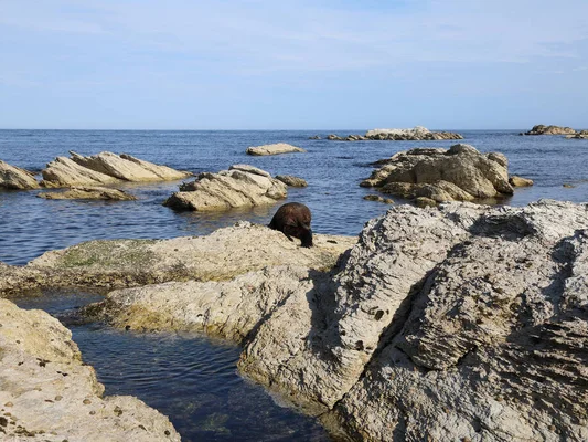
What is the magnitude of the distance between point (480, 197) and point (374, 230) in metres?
36.7

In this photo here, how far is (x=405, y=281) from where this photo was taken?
11399 millimetres

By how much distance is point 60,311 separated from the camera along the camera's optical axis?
16.5 meters

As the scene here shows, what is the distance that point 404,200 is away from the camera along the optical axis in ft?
151

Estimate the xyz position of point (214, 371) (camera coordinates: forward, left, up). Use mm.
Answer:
(12196, 1762, -3344)

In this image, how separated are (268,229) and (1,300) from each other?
40.9 ft

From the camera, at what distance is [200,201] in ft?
130

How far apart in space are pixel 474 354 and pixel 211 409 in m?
5.08

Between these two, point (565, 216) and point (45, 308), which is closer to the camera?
point (565, 216)

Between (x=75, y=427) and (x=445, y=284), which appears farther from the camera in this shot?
(x=445, y=284)

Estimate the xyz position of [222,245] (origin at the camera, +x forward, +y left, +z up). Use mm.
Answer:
(21144, 2759, -956)

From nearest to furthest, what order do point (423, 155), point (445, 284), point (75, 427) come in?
point (75, 427) → point (445, 284) → point (423, 155)

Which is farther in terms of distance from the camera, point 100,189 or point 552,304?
point 100,189

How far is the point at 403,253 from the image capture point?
1193 cm

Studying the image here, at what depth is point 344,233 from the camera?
32422 mm

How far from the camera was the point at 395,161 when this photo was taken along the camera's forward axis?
7060cm

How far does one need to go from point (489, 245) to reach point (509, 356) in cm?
287

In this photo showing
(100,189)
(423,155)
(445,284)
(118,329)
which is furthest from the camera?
(423,155)

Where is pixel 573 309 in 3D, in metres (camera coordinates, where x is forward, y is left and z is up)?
(8.67, -4.45, -1.42)

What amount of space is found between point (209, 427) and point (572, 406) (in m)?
6.09

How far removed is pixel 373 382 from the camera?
10265mm

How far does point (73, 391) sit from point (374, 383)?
5.31 metres

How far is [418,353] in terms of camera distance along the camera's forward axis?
32.2ft
